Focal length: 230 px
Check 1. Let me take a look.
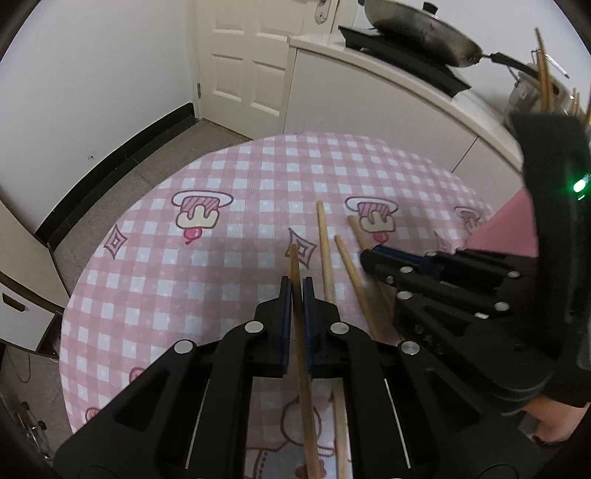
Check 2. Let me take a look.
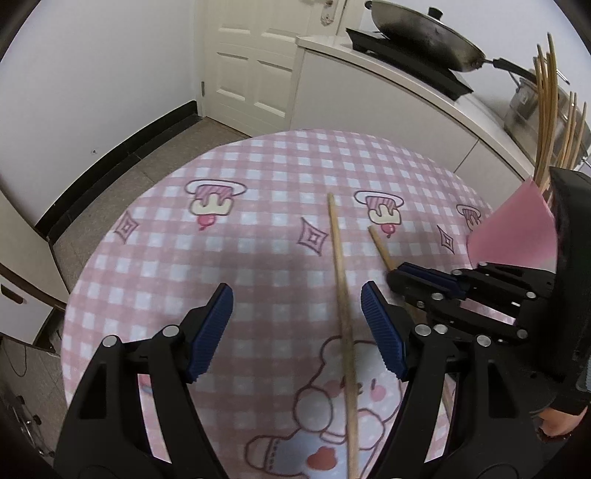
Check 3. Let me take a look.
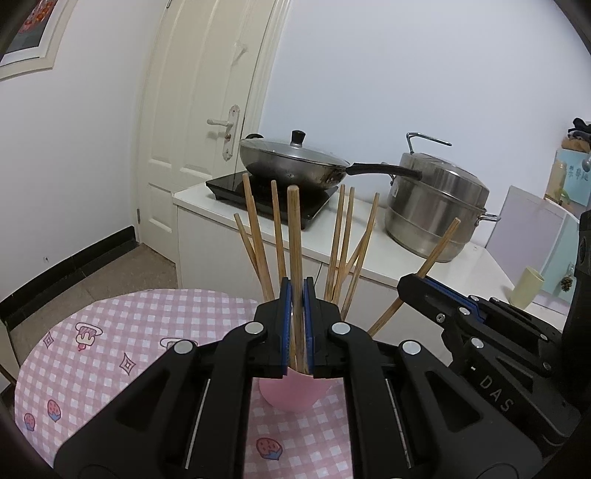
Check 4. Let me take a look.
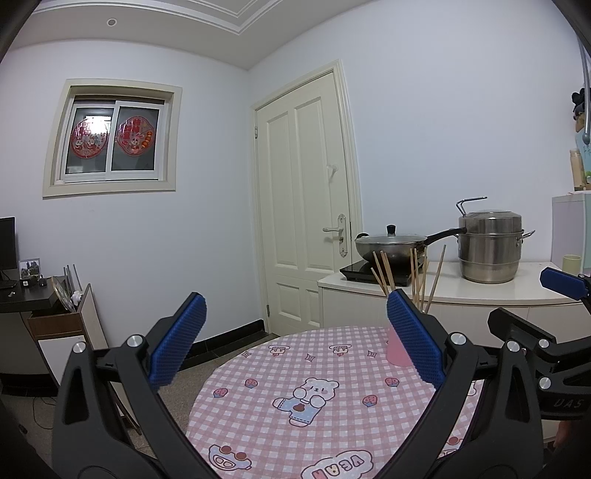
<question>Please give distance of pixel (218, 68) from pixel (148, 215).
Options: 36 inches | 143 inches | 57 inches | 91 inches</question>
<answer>57 inches</answer>
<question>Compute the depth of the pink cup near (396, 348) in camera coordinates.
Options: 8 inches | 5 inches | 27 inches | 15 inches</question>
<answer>15 inches</answer>
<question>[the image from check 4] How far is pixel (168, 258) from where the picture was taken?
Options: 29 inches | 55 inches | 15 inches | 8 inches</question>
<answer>55 inches</answer>
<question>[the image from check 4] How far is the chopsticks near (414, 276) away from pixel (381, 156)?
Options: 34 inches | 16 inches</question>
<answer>34 inches</answer>
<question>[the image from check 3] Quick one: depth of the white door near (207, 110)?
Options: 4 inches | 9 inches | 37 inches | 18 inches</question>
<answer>37 inches</answer>
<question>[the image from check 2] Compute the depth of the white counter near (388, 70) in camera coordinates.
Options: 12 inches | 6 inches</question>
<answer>12 inches</answer>
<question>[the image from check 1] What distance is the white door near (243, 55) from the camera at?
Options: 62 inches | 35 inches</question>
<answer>35 inches</answer>
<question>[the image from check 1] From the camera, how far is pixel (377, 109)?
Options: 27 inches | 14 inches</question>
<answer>14 inches</answer>
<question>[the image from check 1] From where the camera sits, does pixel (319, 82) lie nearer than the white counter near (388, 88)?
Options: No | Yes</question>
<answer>No</answer>
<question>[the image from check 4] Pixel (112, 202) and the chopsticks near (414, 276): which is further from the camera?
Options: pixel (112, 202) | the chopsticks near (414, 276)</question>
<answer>pixel (112, 202)</answer>
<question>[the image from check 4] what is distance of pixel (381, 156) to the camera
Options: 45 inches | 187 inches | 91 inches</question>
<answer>45 inches</answer>
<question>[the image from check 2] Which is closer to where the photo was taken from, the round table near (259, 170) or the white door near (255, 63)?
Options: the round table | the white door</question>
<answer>the round table</answer>
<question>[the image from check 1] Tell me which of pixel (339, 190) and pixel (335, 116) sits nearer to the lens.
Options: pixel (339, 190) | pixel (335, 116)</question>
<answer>pixel (339, 190)</answer>
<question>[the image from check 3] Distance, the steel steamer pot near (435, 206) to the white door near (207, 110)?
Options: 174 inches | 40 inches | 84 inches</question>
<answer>40 inches</answer>
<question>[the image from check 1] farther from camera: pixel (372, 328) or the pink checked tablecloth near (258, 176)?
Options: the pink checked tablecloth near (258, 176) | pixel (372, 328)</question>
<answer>the pink checked tablecloth near (258, 176)</answer>
